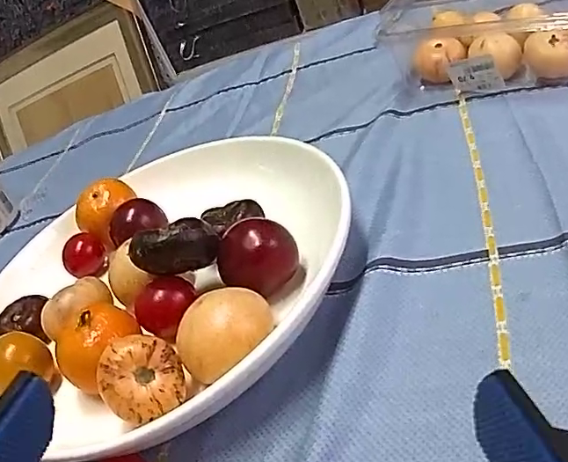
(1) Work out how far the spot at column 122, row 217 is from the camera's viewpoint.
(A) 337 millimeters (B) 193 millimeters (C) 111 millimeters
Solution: A
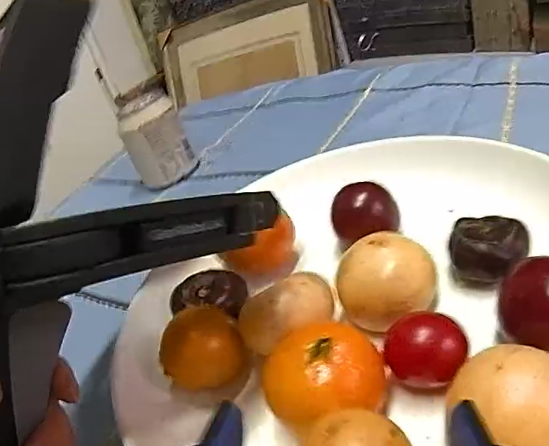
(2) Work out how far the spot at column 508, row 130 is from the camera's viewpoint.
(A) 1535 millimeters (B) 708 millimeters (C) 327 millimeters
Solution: C
